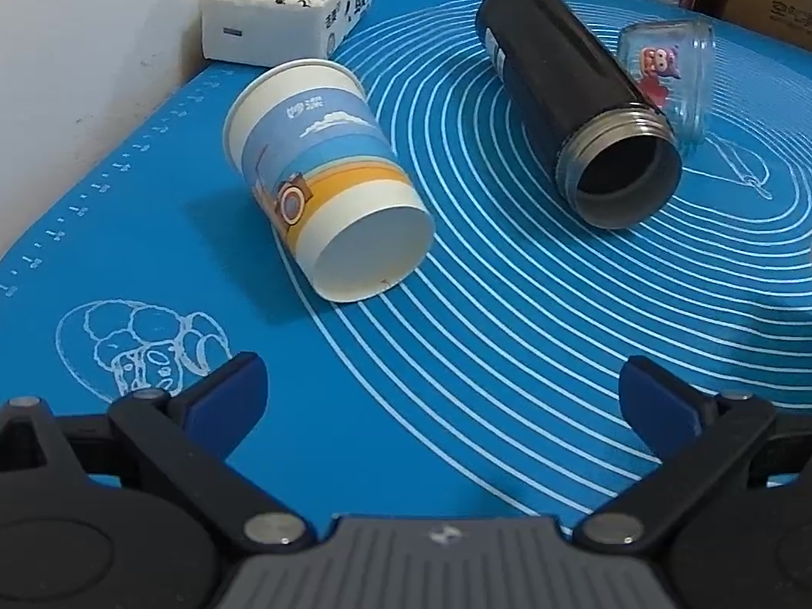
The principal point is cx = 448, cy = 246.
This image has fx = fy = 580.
Taking the camera as the origin, where is the white paper cup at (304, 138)? Express it as x, y, z in cm along x right, y down, z forward.
(-5.3, -3.2, 20.9)
